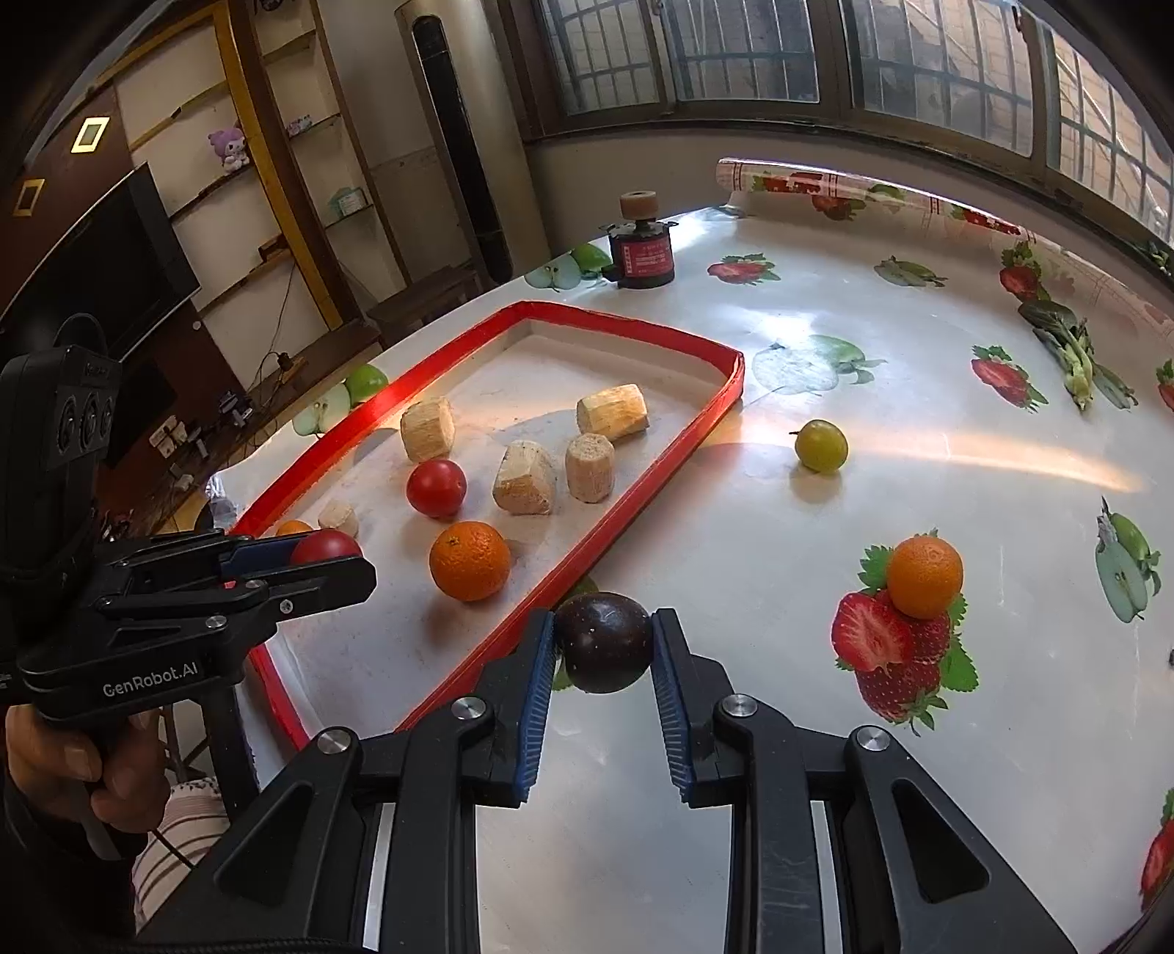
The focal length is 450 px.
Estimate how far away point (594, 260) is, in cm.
41.9
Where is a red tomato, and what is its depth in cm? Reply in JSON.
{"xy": [438, 485], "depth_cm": 22.2}
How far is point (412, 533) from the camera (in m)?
0.235
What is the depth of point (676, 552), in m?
0.202
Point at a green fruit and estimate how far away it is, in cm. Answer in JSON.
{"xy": [821, 445], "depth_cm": 20.3}
